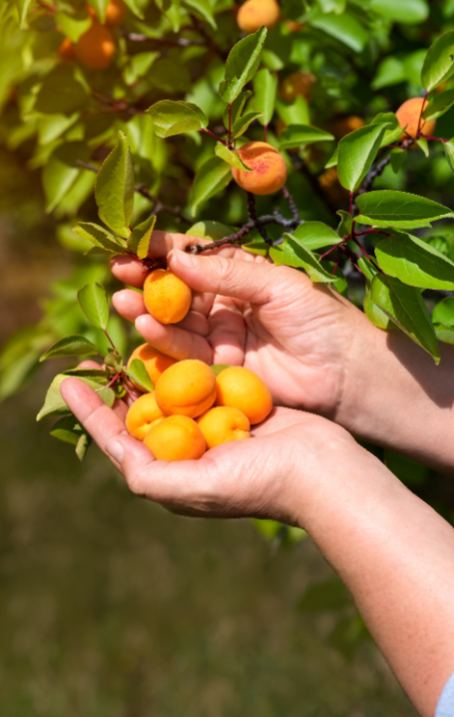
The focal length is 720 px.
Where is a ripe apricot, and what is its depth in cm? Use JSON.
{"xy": [176, 439], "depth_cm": 48.7}
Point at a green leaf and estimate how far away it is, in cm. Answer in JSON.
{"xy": [116, 188], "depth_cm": 46.6}
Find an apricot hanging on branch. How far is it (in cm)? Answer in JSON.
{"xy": [261, 168], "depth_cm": 48.2}
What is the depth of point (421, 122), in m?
0.49
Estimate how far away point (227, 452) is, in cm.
49.2
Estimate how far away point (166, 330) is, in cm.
53.7
